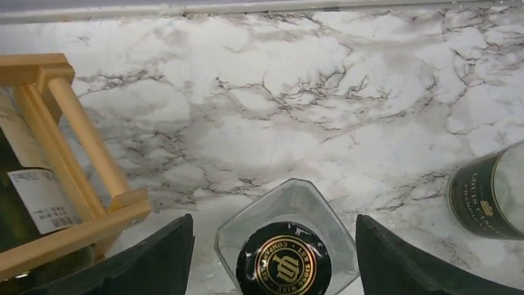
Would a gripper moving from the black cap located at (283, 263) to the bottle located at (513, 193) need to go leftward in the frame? no
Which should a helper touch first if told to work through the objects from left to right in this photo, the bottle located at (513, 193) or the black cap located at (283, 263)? the black cap
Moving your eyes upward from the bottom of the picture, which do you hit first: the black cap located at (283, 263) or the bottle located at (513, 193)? the black cap
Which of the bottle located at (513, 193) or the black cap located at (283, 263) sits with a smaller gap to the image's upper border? the bottle
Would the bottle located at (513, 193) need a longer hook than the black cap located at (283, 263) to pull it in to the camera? yes
